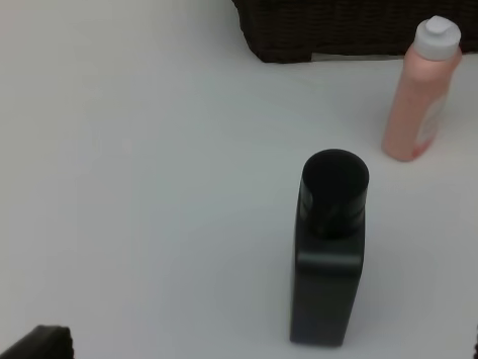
- With col = 1 - int(2 * x / width), which index would the pump bottle seen at (329, 259) get, column 1 or column 0?
- column 0
- Would the pink bottle seen at (421, 92) have a bigger row number than the pump bottle seen at (329, 259) in an image array where row 0 is the top?
- no
- In a y-up frame laid over the photo, is the y component of the offset vector from the pink bottle seen at (421, 92) toward the pump bottle seen at (329, 259) negative or positive?
- negative
- In a mirror-image copy of this picture, where would the pink bottle seen at (421, 92) be relative to the pump bottle seen at (329, 259): left or right?
- left
- Suppose a check flags an error unless the pink bottle seen at (421, 92) sits right of the gripper from the camera's view. Would the check pass?
- yes
